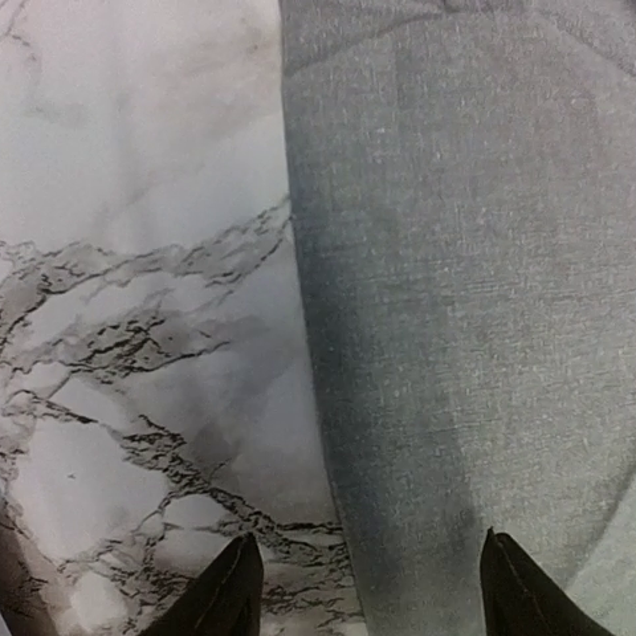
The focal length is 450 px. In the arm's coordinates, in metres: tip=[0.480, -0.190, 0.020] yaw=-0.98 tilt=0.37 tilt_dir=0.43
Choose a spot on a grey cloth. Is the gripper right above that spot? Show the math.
Grey cloth: pixel (533, 292)
Going straight down, the gripper lands at: (368, 533)
Gap right in the image ~ 0.041 m
Gap up in the image ~ 0.059 m
Image right, in the arm's axes = (cos(yaw), sin(yaw)) = (cos(-0.98), sin(-0.98)) = (0.557, -0.830)
Image up, in the arm's axes = (-sin(yaw), cos(yaw)) = (0.830, 0.557)
Move = gap right * image right + gap up * image up = 0.041 * (0.557, -0.830) + 0.059 * (0.830, 0.557) = (0.072, -0.001) m
Goal = tip + move = (0.480, -0.190) + (0.072, -0.001) = (0.552, -0.191) m
Distance to move = sqrt(0.072**2 + (-0.001)**2) = 0.072 m
Lined up (within 0.02 m)? 0.072 >= 0.02, so no
